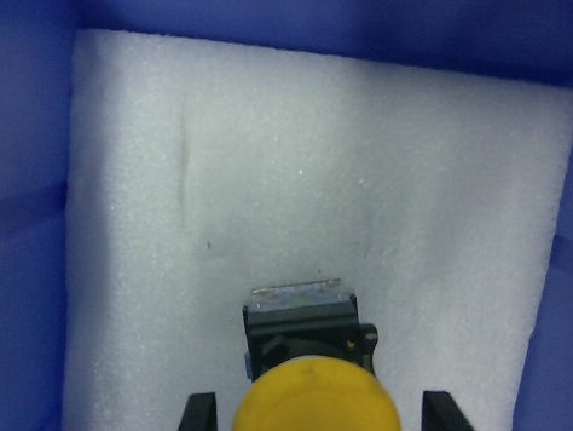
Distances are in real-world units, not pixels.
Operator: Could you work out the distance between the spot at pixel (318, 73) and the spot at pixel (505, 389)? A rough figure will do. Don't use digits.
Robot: one hundred thirty-three millimetres
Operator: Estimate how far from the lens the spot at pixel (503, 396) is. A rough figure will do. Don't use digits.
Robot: two hundred eight millimetres
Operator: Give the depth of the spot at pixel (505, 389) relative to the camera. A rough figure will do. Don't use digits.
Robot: two hundred seven millimetres
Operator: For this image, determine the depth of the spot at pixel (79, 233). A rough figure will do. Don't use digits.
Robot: one hundred ninety-one millimetres
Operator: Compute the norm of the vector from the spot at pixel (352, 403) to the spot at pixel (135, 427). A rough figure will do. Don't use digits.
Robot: one hundred twelve millimetres
